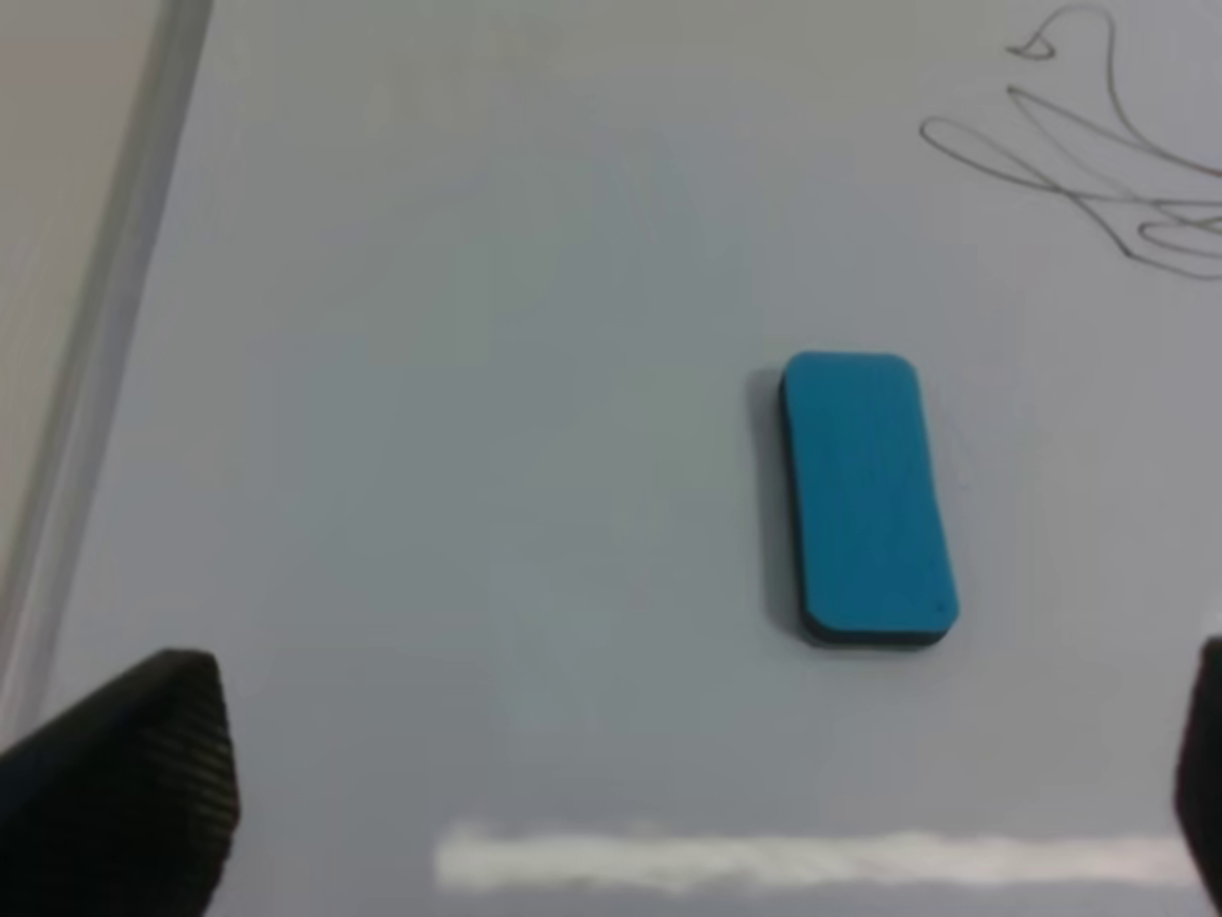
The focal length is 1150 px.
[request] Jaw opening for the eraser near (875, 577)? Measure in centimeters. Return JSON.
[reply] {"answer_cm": 5.2}
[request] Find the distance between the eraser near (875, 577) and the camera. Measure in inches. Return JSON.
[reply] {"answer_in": 15.5}
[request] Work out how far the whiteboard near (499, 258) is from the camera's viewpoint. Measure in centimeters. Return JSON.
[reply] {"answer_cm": 46.6}
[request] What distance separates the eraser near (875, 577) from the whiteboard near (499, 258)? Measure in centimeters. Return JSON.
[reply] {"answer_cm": 19.6}
